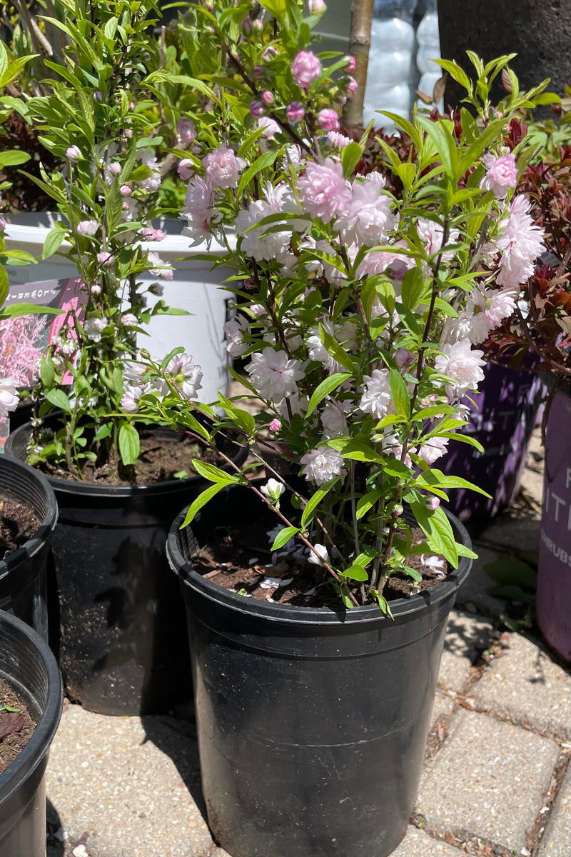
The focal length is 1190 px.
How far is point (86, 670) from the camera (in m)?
1.08
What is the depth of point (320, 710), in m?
0.86
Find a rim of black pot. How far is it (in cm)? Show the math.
Pixel: (316, 612)
Edge pixels: (180, 578), (450, 594)
Span in the image = √((450 - 180)² + (594 - 578)²) = 270 px
Real span ≈ 19.2 cm
Distance from the camera = focal length · real span / span in the image = 1190 · 19.2 / 270 = 84.6 cm
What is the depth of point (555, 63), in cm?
142.1
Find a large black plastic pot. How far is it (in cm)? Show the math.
Pixel: (118, 594)
Edge pixels: (28, 424), (136, 712)
Span in the image = √((136 - 28)² + (712 - 424)²) = 308 px
Real span ≈ 27.1 cm
Distance from the camera = focal length · real span / span in the image = 1190 · 27.1 / 308 = 104.7 cm
